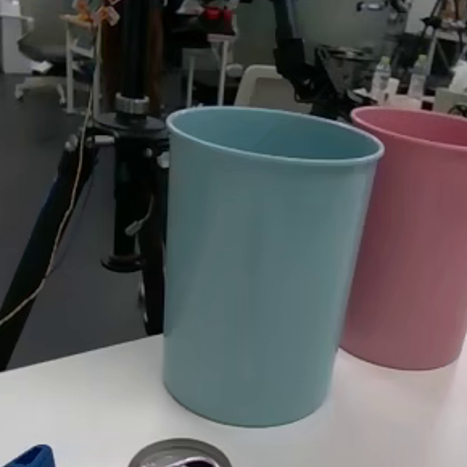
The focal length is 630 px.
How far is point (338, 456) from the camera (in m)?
0.489
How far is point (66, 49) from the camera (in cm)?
490.7
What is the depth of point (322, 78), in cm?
81.8
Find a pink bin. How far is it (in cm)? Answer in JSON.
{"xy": [437, 206], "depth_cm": 53.8}
